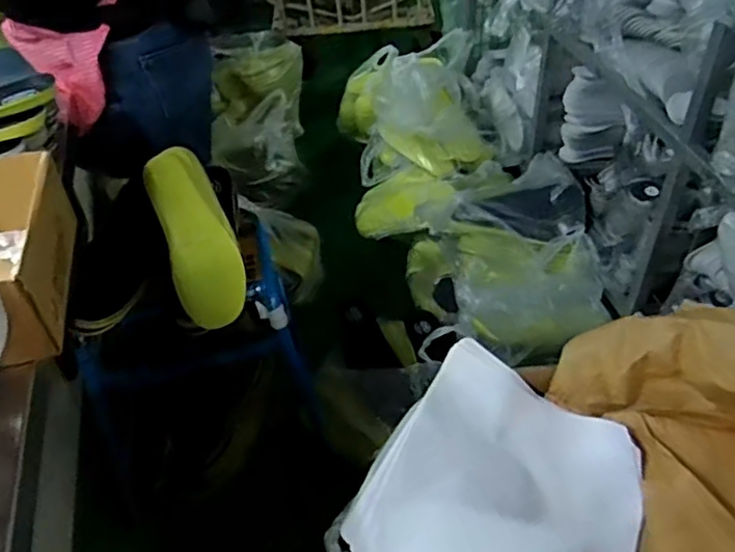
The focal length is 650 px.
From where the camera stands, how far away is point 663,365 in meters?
0.827

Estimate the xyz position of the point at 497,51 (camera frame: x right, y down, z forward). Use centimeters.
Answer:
(35.4, -61.0, 175.4)

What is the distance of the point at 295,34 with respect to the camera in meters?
2.336

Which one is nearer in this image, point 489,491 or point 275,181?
point 489,491

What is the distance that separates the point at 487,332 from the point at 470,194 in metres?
0.292

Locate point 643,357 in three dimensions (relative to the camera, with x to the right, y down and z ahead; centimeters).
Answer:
(35.9, 10.6, 84.2)

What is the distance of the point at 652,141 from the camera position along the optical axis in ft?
3.908

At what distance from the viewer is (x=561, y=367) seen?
35.89 inches

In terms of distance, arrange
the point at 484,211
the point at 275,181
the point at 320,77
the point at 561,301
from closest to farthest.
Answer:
the point at 561,301
the point at 484,211
the point at 275,181
the point at 320,77

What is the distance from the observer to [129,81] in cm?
100.3

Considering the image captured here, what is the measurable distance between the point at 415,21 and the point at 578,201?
1.224 m

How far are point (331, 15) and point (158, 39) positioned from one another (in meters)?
1.455

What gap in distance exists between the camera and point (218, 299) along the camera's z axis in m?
0.925

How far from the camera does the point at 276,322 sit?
1021mm

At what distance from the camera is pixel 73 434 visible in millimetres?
1107

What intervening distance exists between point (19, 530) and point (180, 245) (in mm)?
517

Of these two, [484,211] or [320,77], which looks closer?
[484,211]

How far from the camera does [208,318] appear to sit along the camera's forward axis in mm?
915

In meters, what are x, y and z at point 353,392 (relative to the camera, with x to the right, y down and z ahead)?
(-0.029, 0.243, 1.344)

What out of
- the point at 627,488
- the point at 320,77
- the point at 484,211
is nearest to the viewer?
the point at 627,488

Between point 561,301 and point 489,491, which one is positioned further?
point 561,301

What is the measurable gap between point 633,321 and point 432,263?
2.276 ft

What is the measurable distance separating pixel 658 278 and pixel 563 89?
0.496m
